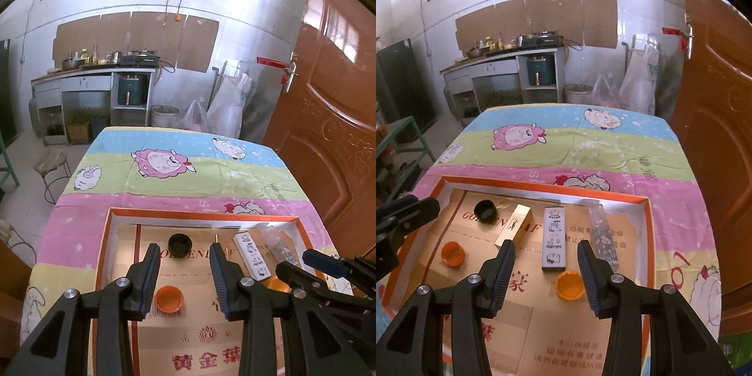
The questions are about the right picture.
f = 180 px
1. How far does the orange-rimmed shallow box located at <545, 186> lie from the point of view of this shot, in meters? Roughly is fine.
Approx. 0.22 meters.
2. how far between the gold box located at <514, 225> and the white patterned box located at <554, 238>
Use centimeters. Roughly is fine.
Approx. 5 centimeters.
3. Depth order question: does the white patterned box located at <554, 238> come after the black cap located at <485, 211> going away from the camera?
Nope.
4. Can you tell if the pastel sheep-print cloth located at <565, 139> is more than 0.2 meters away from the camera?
Yep.
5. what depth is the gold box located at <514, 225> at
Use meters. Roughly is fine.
Approx. 0.19 meters.
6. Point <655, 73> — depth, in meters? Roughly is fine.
Approx. 0.92 meters.
